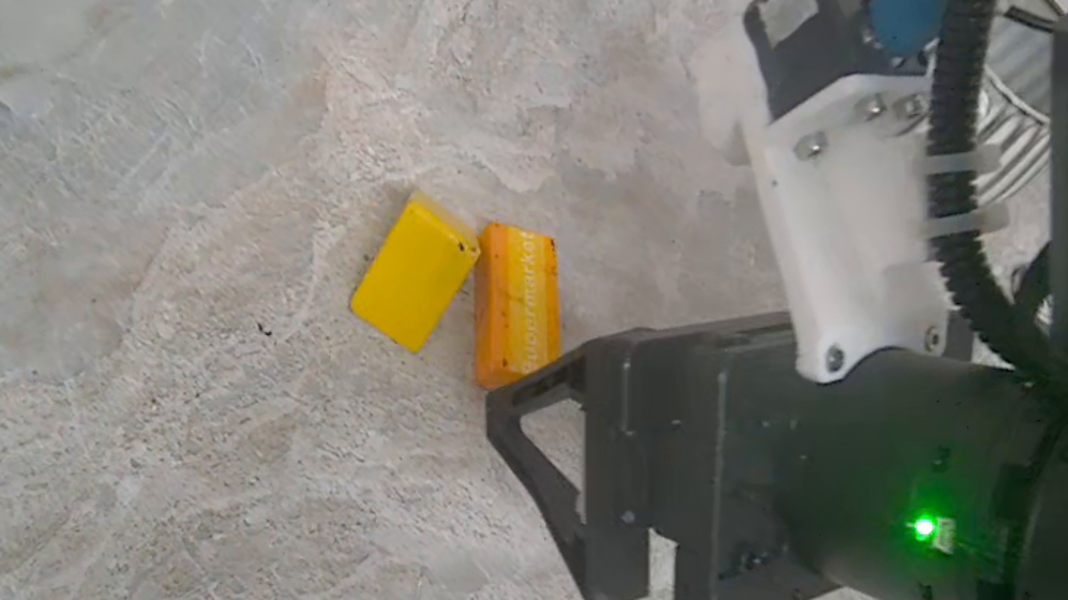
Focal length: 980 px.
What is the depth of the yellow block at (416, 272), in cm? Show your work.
Actual span ≈ 4.3 cm
Edge pixels: (380, 329), (451, 218)
Span in pixels = sqrt((451 - 380)^2 + (329 - 218)^2) = 132 px
Distance from the camera = focal length * actual span / span in pixels = 980 * 4.3 / 132 = 31.9 cm
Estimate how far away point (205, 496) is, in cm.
29.5
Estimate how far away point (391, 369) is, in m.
0.33
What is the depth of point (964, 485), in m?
0.21
